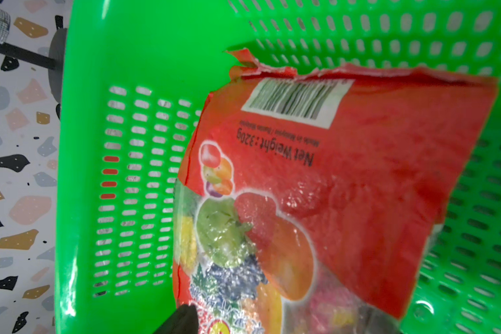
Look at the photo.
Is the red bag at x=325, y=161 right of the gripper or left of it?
right
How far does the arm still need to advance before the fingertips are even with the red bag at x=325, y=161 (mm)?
12 millimeters
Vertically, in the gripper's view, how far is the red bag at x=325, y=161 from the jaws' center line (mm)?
up: 61 millimeters
